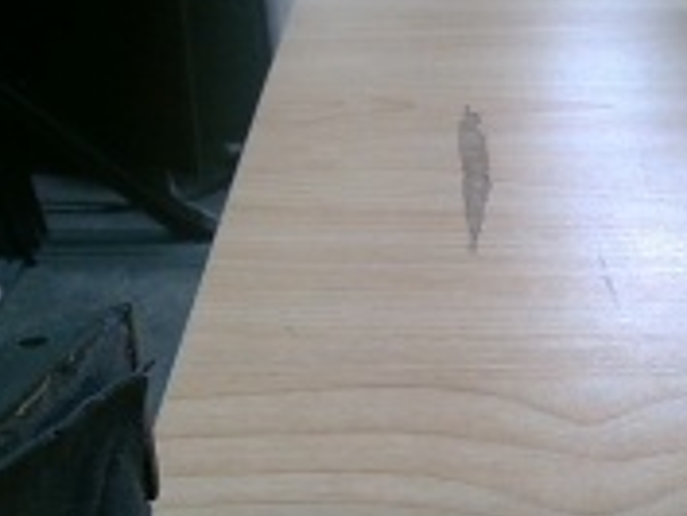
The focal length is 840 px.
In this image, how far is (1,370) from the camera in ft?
0.26

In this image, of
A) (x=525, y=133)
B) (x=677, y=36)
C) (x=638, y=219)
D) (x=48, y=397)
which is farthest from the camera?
(x=677, y=36)

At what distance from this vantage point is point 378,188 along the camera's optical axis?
0.26m

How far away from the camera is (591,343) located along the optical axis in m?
0.19

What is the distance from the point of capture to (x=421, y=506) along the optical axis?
15.8 cm

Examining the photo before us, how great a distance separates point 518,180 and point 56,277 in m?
1.21

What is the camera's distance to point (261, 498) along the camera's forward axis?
0.16m

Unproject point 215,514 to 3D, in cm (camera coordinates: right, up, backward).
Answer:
(-2.4, -4.8, -16.0)

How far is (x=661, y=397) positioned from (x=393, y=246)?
0.09m

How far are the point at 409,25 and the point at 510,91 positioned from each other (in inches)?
3.04

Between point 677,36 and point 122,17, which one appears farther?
point 122,17

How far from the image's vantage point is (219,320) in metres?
0.21

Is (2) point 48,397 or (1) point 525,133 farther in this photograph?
(1) point 525,133

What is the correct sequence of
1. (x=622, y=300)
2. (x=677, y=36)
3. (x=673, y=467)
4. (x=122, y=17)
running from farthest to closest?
(x=122, y=17), (x=677, y=36), (x=622, y=300), (x=673, y=467)

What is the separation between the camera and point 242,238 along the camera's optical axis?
0.24 metres

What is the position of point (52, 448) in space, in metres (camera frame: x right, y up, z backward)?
(-0.024, -0.016, -0.075)

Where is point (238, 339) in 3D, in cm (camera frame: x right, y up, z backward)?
(-2.4, -1.9, -20.3)

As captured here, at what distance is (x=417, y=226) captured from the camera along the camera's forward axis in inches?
9.43

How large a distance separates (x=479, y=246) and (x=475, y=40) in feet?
0.52

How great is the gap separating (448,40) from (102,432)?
304mm

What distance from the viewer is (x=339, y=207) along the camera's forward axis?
24.9cm

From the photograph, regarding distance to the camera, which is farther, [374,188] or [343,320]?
[374,188]

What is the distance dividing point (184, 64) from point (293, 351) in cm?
114.9
